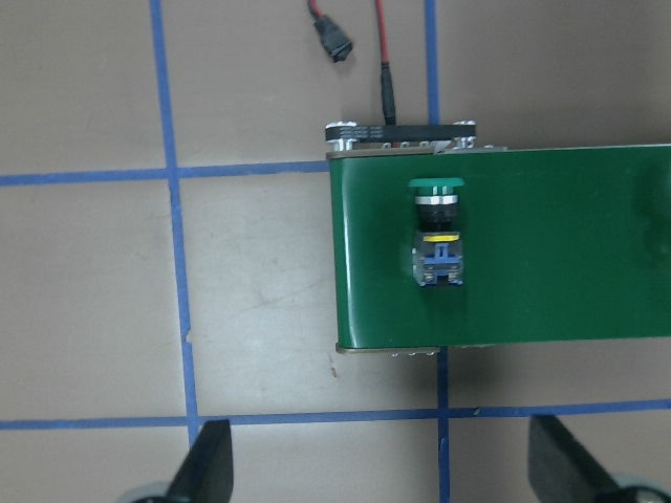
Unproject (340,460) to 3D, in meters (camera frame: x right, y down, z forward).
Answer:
(0.002, 0.201, 0.472)

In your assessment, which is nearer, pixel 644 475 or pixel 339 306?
pixel 339 306

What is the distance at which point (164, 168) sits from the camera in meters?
0.44

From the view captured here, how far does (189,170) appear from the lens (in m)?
0.44

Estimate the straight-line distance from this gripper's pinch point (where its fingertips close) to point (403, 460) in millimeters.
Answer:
346

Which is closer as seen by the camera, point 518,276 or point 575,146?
point 518,276

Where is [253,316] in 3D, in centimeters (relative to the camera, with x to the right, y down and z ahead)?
(-8.0, 6.0, 45.6)

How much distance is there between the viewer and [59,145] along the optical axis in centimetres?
44.2

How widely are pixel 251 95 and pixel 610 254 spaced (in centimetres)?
32.6

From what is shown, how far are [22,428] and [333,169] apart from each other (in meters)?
0.40

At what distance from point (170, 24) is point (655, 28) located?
1.397ft

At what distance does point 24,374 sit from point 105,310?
104mm

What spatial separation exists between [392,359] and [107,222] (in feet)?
0.97

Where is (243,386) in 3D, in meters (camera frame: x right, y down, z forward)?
(-0.090, 0.127, 0.465)

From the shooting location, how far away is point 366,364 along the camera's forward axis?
18.10 inches

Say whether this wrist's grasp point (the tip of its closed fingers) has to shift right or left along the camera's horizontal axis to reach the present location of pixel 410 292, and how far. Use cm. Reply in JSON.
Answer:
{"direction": "right", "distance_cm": 4.4}

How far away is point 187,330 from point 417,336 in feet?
0.72

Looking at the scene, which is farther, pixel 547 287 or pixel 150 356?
pixel 150 356

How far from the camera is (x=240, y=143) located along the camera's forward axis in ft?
1.44

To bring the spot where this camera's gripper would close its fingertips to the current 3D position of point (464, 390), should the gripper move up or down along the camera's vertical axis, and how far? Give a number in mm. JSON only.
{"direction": "down", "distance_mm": 73}

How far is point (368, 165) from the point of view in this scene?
0.37 meters

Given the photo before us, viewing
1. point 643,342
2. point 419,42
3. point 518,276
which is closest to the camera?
point 518,276

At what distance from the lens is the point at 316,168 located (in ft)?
1.44

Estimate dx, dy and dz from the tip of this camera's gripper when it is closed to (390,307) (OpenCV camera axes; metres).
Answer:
(0.028, -0.015, 0.220)

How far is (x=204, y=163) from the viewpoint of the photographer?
0.44 metres

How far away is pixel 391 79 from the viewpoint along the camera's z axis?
1.394 ft

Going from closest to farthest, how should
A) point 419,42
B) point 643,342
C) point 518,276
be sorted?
point 518,276
point 419,42
point 643,342
